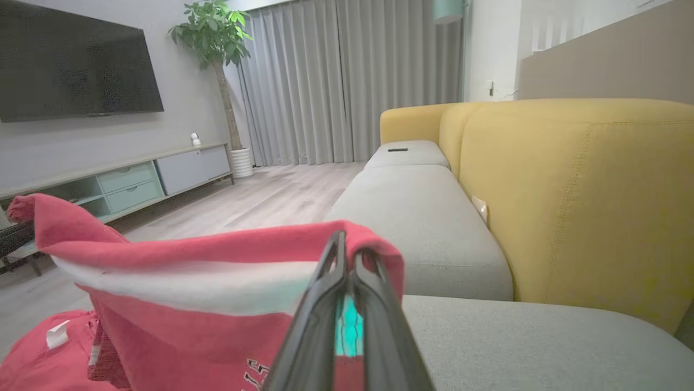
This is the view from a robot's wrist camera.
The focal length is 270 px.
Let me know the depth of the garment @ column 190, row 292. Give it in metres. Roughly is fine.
Close to 0.13 metres.
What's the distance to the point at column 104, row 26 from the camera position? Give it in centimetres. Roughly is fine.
About 201 centimetres.
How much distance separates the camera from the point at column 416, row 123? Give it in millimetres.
About 2727 millimetres from the camera.
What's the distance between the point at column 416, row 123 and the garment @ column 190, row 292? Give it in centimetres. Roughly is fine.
Best guess: 289 centimetres.
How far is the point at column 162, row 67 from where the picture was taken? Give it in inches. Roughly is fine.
Its depth is about 104 inches.
